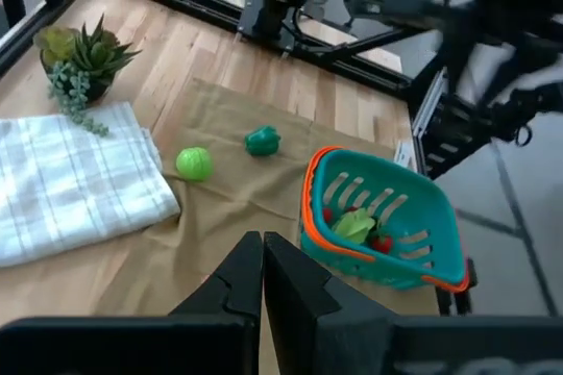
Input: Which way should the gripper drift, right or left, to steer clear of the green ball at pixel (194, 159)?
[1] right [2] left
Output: [1] right
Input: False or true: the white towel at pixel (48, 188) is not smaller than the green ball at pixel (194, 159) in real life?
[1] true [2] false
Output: [1] true
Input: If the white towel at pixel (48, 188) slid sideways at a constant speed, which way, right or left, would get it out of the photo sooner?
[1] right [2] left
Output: [2] left
